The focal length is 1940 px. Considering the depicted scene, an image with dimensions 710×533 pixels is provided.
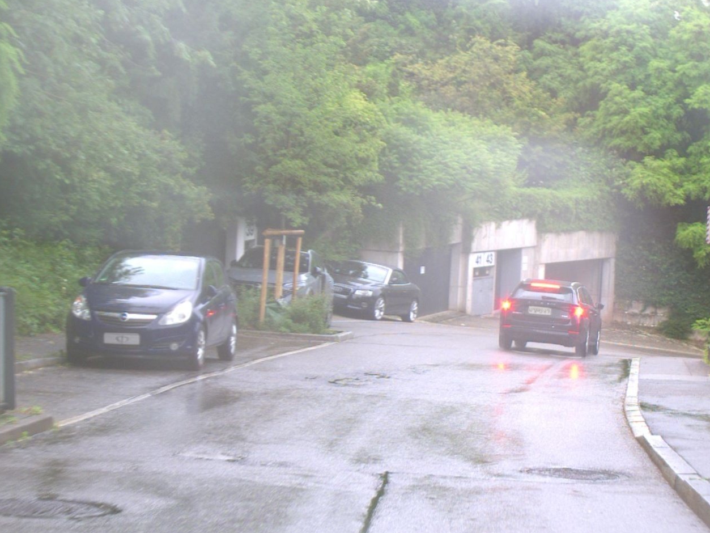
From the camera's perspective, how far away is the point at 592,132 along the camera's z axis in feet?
229

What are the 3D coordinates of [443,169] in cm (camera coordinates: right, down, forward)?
(249, -273, 5491)

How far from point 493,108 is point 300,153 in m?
31.9

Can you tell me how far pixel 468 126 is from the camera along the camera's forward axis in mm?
58318

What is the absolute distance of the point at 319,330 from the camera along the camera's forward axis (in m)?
34.3

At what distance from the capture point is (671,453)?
15467mm

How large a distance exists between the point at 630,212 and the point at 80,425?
180 feet

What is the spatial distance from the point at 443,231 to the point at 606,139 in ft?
48.3

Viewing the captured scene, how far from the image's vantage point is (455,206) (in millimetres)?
58243

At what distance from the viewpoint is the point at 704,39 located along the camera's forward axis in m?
69.5

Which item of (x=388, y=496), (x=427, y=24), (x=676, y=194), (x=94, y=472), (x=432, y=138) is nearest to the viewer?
(x=388, y=496)

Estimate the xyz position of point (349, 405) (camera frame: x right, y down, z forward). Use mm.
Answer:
(-58, 1411, 19839)

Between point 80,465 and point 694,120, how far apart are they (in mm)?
57546

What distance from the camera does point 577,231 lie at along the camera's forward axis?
2619 inches

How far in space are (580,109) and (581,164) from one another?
3.10 meters

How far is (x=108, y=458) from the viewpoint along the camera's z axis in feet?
47.1

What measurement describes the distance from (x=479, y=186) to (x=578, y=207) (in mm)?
10617

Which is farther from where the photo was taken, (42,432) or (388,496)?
(42,432)

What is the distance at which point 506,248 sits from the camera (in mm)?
62693

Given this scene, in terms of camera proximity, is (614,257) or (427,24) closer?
(614,257)

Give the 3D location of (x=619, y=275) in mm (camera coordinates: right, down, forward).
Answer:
(9556, 317, 70407)

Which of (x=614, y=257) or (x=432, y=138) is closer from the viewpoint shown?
(x=432, y=138)

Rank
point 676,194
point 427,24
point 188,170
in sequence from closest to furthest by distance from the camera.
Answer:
point 188,170, point 676,194, point 427,24
